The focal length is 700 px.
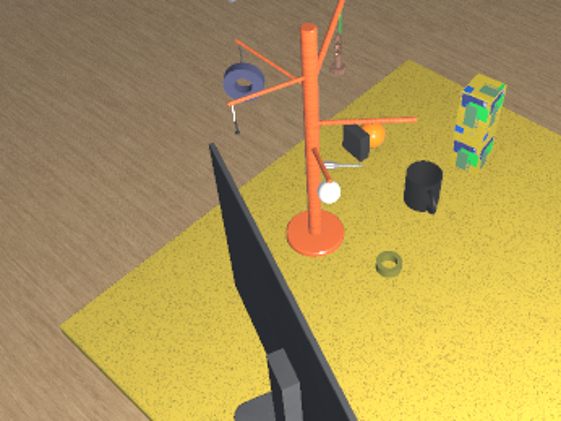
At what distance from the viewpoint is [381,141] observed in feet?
5.09

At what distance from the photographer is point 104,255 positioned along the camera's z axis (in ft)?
8.46

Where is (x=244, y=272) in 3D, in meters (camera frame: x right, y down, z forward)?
(-0.055, 0.095, 1.068)

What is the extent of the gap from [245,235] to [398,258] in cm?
49.9

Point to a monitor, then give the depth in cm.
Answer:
(305,413), 95.5 cm

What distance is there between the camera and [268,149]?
2888mm

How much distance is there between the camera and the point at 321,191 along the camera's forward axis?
1.17 m

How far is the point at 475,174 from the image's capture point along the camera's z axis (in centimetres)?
149.7

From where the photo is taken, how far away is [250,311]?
115.0cm

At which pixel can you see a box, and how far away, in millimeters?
[355,141], 1517 millimeters

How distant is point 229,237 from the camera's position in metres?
1.09

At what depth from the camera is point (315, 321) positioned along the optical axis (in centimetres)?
128.7

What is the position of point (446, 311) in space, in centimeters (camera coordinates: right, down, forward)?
(30.7, 18.8, 128.2)
